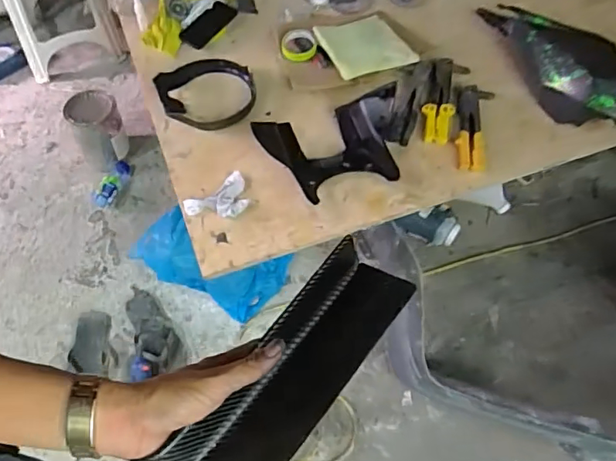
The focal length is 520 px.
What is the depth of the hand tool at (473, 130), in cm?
117.8
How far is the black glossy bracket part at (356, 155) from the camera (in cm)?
113.6
